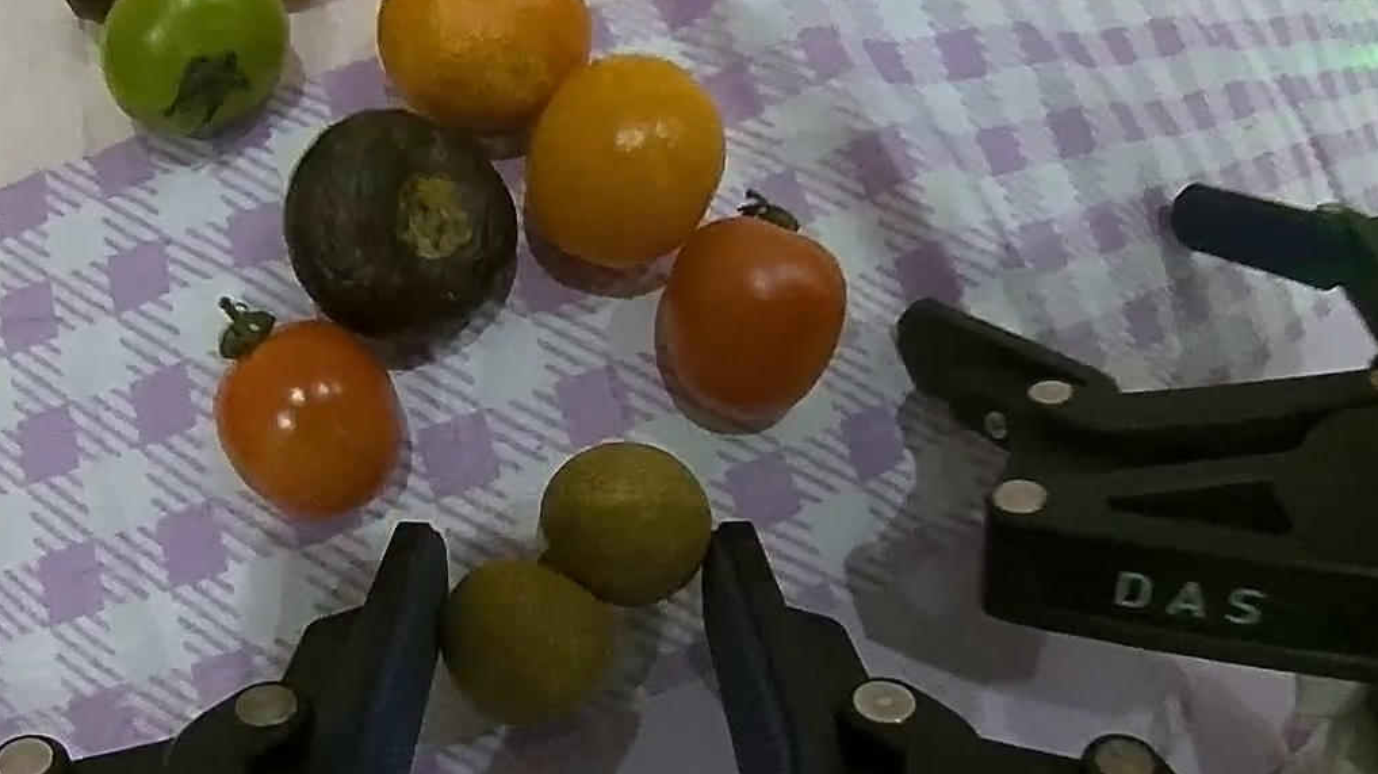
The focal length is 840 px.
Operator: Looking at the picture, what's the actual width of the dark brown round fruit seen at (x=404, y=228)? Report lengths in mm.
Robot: 39
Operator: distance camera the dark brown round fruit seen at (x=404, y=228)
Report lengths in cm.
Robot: 12.8
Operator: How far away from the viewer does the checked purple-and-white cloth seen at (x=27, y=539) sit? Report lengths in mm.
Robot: 124
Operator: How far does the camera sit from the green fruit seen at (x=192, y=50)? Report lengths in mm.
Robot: 129
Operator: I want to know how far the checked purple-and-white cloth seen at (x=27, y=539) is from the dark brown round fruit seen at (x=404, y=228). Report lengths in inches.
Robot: 3.5
